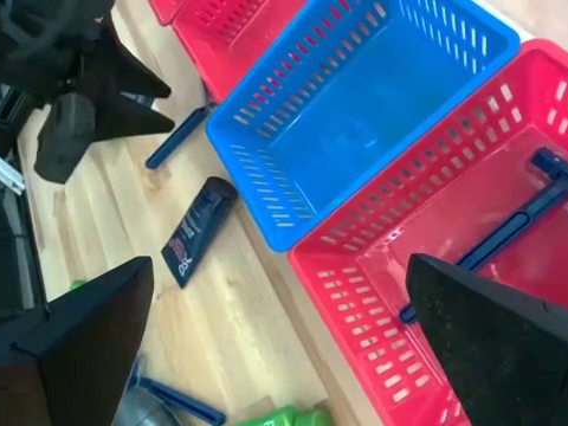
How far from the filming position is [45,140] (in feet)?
0.744

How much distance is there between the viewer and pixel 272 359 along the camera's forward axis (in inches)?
11.07

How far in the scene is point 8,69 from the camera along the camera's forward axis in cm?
23.3

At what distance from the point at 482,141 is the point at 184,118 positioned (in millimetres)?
265

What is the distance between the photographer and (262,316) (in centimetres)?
29.1

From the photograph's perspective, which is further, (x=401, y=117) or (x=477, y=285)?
(x=401, y=117)

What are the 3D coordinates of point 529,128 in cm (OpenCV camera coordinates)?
(12.6, -4.4, 20.8)

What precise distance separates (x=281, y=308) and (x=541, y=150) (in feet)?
0.601

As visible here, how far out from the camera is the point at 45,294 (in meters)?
0.483

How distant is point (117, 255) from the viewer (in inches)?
15.95

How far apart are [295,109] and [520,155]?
14.5cm

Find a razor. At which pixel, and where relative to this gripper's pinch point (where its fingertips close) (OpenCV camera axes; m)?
(533, 207), offset (0.119, -0.021, 0.087)

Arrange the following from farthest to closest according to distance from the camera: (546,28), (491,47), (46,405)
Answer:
(546,28) > (491,47) > (46,405)

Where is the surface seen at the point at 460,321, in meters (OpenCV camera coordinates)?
(0.039, 0.024, 0.088)

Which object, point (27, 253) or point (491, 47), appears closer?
point (491, 47)

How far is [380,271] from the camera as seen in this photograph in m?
0.243

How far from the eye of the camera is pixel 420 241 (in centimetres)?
23.3

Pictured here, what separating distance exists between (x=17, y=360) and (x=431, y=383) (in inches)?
8.39
